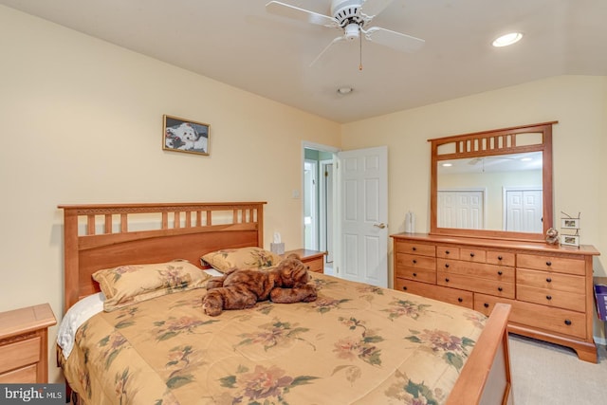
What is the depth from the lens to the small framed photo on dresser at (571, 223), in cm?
256.4
